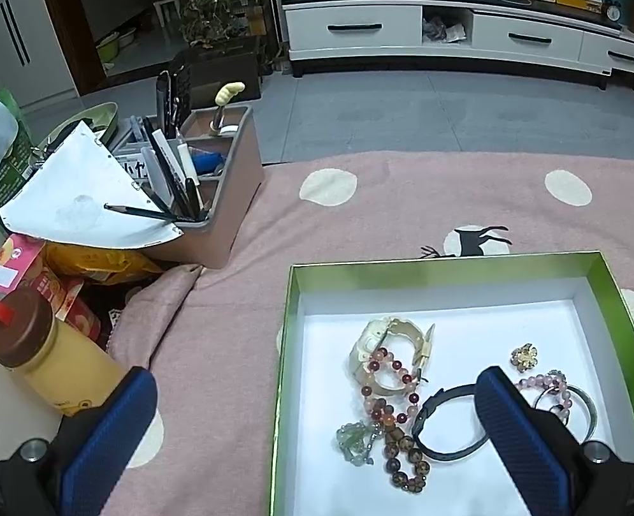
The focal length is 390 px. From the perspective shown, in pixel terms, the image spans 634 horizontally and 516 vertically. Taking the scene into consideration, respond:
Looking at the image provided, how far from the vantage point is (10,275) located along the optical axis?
10.09 inches

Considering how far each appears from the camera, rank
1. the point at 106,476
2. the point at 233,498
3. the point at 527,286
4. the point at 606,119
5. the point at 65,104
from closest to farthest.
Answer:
the point at 106,476, the point at 233,498, the point at 527,286, the point at 606,119, the point at 65,104

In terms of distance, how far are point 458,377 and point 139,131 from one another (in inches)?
17.11

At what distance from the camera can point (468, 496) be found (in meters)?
0.235

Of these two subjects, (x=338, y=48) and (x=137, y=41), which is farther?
(x=137, y=41)

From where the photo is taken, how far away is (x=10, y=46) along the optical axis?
168.6 cm

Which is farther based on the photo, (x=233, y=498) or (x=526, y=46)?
(x=526, y=46)

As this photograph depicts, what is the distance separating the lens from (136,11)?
8.817ft

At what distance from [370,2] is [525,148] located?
87.4cm

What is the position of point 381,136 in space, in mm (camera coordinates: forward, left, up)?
(1340, -233, 435)

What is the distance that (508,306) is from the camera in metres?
0.337

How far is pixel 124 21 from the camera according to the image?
2.548 m

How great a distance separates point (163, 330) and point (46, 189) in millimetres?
213

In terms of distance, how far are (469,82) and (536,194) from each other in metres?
1.430

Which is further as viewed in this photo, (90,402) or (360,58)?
(360,58)

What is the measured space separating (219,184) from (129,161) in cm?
12.1

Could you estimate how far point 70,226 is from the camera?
1.111 ft

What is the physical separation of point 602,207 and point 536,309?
21.6 cm

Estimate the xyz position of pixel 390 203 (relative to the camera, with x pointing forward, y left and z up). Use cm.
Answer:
(44.6, -8.6, 6.4)

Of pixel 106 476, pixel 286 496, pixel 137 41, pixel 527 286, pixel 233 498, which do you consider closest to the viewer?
pixel 106 476

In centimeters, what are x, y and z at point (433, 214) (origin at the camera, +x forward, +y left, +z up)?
(43.1, -13.3, 4.9)

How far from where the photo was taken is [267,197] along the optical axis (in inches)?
18.63

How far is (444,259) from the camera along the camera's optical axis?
0.294m
